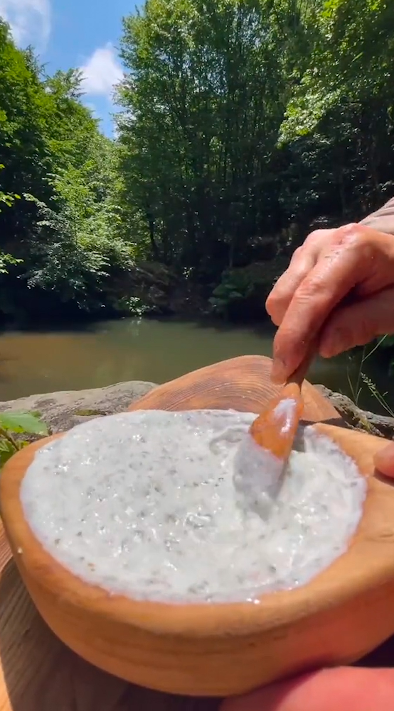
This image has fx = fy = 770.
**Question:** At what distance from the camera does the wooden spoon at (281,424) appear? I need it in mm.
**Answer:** ~427 mm

